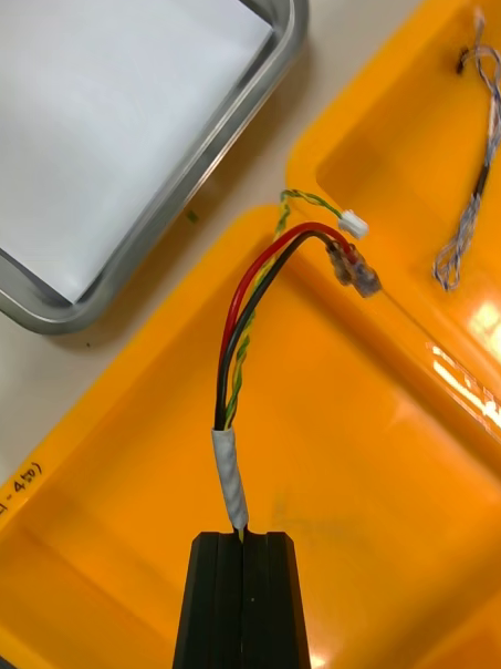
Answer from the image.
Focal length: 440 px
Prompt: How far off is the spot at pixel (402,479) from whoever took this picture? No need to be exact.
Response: roughly 12 inches

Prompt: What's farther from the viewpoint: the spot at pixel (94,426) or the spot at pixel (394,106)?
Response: the spot at pixel (394,106)

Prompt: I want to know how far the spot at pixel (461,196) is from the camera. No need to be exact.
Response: roughly 11 inches

